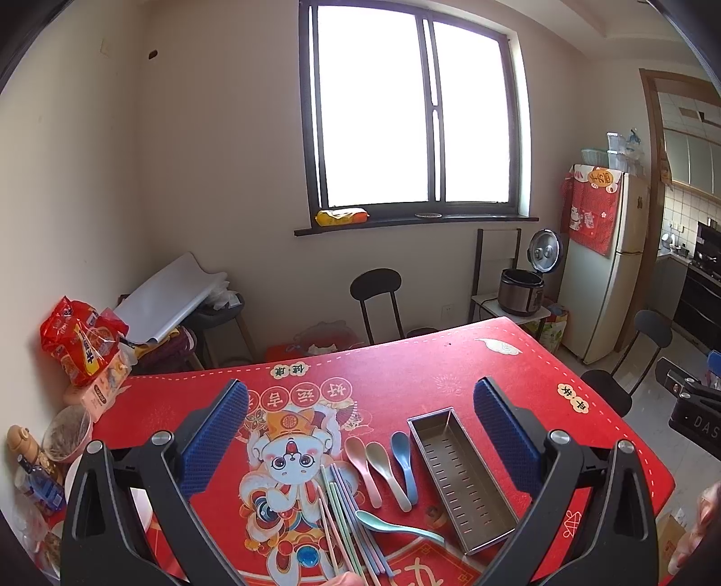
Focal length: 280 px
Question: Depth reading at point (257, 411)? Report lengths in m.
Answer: 0.56 m

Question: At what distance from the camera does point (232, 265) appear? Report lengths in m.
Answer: 1.26 m

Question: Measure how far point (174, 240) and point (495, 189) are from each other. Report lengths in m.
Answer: 1.94 m

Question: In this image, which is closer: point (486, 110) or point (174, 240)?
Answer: Point (174, 240)

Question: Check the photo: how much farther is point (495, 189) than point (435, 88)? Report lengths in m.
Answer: 0.40 m

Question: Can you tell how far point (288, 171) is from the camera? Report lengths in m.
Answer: 1.17 m

